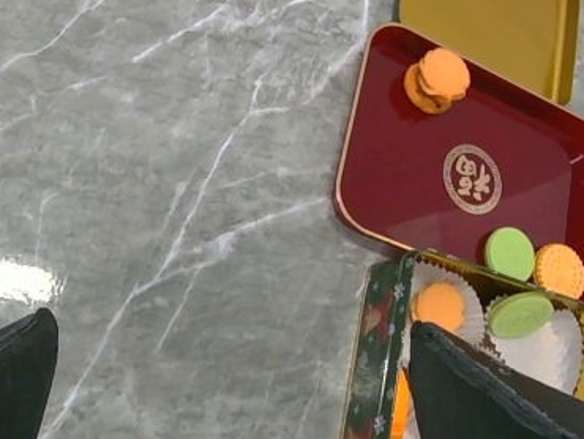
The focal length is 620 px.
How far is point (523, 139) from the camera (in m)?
0.504
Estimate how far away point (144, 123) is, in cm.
39.1
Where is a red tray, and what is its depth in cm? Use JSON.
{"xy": [409, 191], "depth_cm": 45.2}
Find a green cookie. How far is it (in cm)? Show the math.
Position in the image: (518, 316)
Edges: (488, 326), (552, 304)
Size in the image = √((552 − 488)² + (326 − 304)²) = 68 px
Physical size ≈ 4.7 cm
Distance from the camera = focal length × physical size ÷ size in the image = 620 × 4.7 ÷ 68 = 42.9 cm
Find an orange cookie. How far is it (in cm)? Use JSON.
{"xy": [561, 273], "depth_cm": 47.6}
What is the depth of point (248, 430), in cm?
37.9
